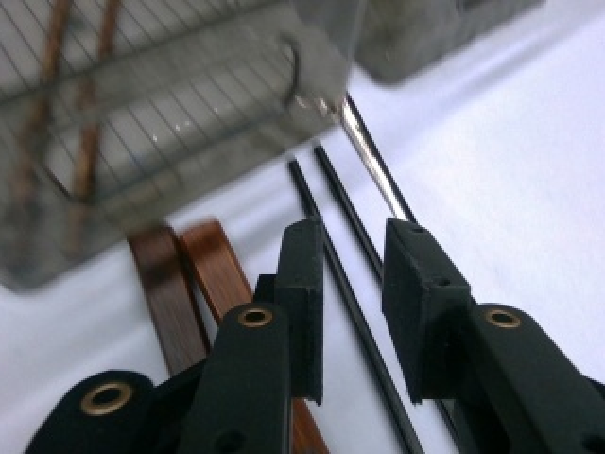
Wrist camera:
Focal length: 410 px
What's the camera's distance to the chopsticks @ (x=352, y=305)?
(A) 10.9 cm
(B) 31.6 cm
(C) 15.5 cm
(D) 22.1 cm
C
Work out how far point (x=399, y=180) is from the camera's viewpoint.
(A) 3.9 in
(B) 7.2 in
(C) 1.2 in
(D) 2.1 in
B
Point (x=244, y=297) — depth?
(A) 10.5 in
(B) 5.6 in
B
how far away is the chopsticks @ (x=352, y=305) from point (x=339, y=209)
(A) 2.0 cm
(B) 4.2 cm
B
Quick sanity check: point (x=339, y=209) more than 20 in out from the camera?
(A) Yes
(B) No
B
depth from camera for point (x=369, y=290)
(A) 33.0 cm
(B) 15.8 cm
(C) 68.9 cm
B
